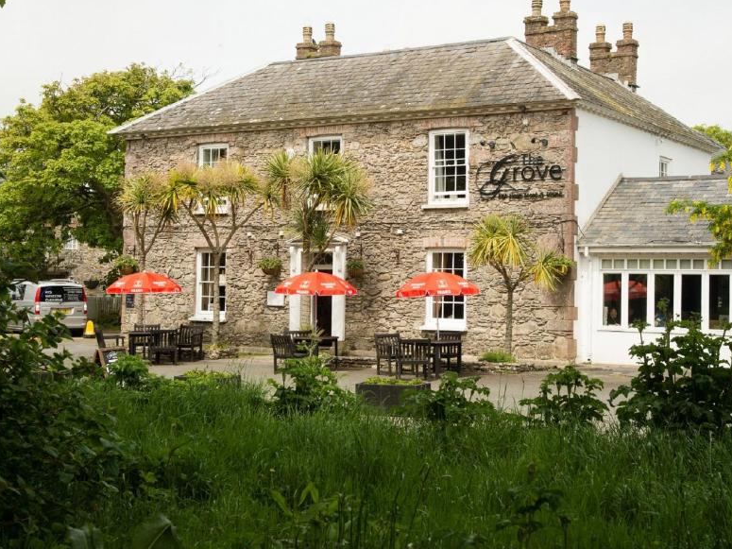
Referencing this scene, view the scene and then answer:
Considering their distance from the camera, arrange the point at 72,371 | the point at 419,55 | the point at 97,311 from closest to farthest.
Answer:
the point at 72,371
the point at 419,55
the point at 97,311

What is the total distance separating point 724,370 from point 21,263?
17.2 ft

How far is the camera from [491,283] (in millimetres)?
23794

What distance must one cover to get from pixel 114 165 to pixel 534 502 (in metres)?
31.3

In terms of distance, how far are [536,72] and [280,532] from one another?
20896 mm

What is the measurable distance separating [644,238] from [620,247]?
63cm

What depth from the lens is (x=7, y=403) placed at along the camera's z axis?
5055 millimetres

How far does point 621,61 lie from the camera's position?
3452 cm

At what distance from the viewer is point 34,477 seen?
533 cm

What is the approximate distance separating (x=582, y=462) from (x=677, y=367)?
1.38 m

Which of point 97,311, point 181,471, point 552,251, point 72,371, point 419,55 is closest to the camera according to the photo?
point 72,371

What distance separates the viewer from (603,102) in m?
25.1

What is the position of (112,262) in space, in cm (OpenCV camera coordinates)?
(-997, -48, 3914)

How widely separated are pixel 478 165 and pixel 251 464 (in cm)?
1805

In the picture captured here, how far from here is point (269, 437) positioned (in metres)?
7.71

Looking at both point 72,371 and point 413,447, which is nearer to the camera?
point 72,371

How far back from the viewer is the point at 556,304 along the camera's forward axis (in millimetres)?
23207

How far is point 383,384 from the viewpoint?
42.2 ft

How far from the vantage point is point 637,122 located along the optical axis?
87.8 ft

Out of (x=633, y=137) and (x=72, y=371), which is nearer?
(x=72, y=371)

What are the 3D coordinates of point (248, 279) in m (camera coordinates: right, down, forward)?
(-3.16, 0.13, 26.90)

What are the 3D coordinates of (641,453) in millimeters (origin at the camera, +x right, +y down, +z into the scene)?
(1937, 1253, 7079)

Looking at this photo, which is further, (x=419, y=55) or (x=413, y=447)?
(x=419, y=55)
